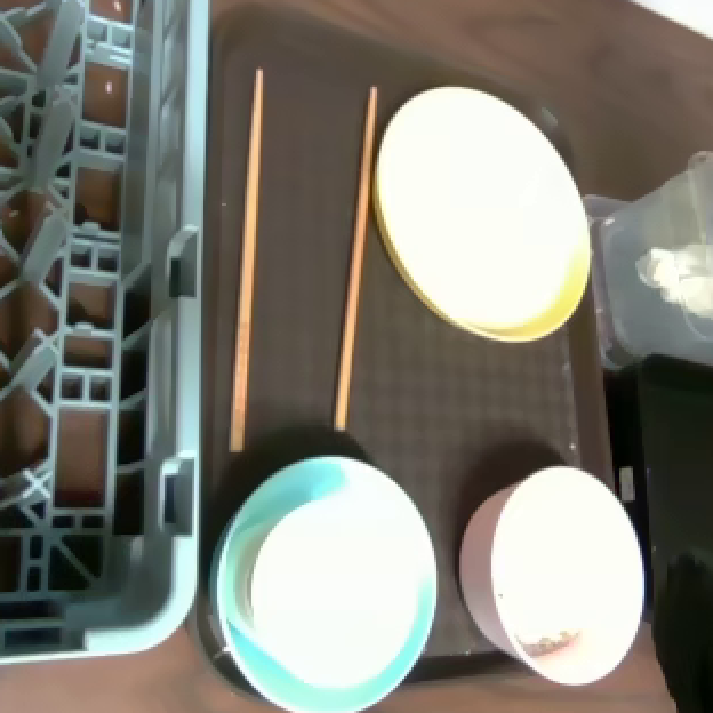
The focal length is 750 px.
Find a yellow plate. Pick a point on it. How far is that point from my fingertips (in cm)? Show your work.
Where the fingertips would meet: pixel (302, 590), depth ≈ 9.5 cm
Yellow plate: pixel (478, 204), depth ≈ 52.6 cm
Forward = object depth - fingertip depth = 52.6 - 9.5 = 43.1 cm
Right of the fingertips ≈ 12.1 cm
Down from the fingertips ≈ -12.1 cm
Straight-line distance = √(forward² + right² + down²) = √(43.1² + 12.1² + (-12.1)²) = 46.4 cm
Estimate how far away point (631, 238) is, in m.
0.56
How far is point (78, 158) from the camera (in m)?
0.39
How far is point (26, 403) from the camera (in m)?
0.35
